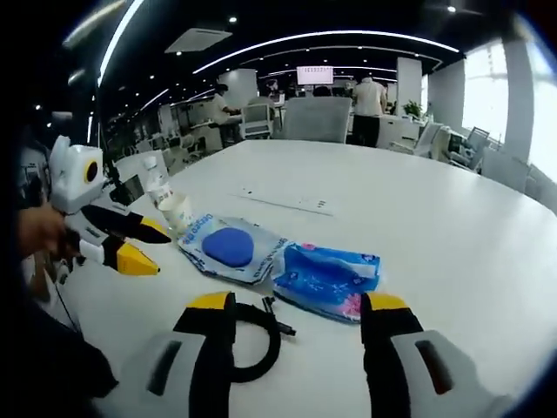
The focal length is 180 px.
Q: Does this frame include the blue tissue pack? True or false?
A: true
